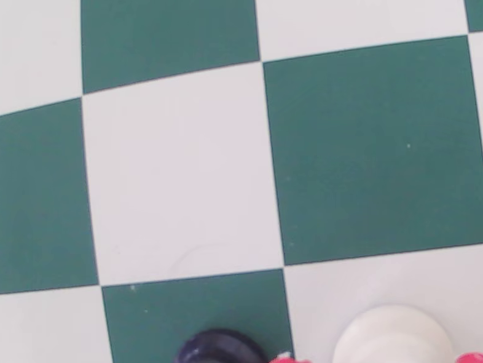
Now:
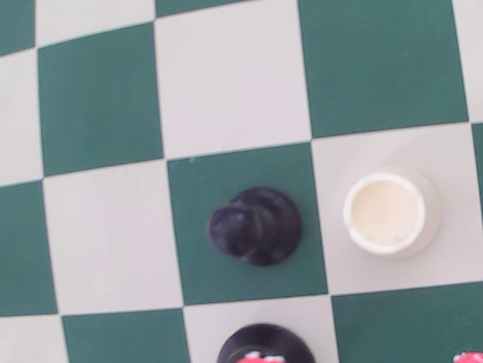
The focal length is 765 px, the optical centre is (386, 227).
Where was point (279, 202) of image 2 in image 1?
[243, 351]
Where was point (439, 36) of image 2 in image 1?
[454, 123]
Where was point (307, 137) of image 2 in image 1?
[278, 262]
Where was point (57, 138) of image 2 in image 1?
out of view
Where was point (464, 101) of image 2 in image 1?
out of view
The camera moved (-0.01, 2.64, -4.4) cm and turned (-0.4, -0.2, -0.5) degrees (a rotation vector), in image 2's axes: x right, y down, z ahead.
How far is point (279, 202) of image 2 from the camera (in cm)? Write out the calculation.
In image 1: (243, 351)
Lens distortion: small
Without the rotation = (243, 351) rotated by (0.4, 0.2, 0.5) degrees = (245, 344)
Disparity in y = 344 − 202 = 142 px
Pixels from centre = 344 − 227 = 117 px
Depth = (focal length × move down − pixels from centre × move ahead) ÷ disparity = (765 × 2.64 − 117 × (-4.4)) ÷ 142 = (2019.6 − (-514.8)) ÷ 142 = 2534.4 ÷ 142 = 17.8 cm
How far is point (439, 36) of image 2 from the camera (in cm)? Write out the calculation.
In image 1: (454, 123)
Lens distortion: too large to triangulate
Depth by eye ≈ 17.6 cm
